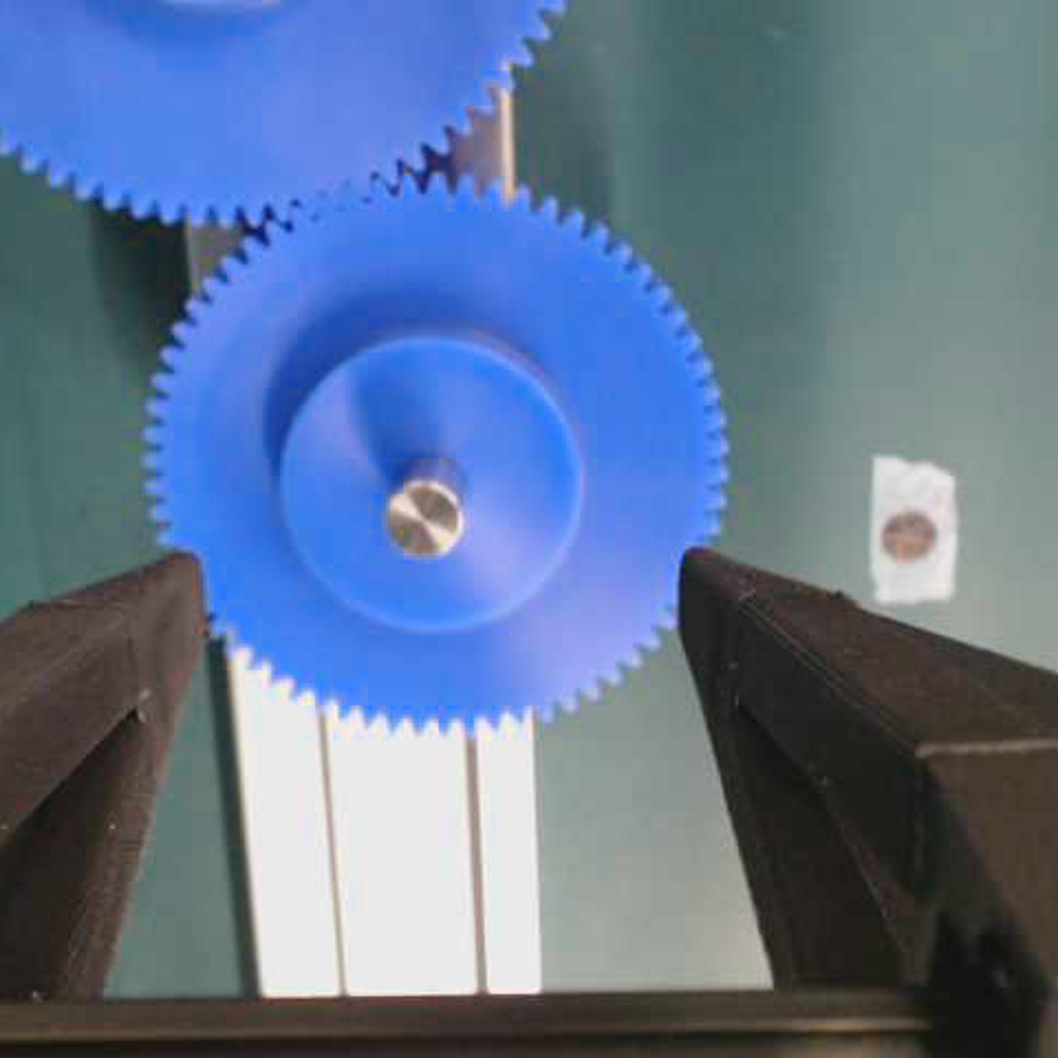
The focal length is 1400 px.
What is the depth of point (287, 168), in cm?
23.4
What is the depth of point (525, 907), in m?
0.321
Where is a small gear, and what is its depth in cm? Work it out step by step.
Pixel: (437, 428)
Edge pixels: (150, 455), (724, 455)
Size in the image = 724 − 150 = 574 px
Real size ≈ 9.8 cm
Distance from the camera = focal length × real size / size in the image = 1400 × 9.8 / 574 = 23.9 cm
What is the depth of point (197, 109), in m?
0.235
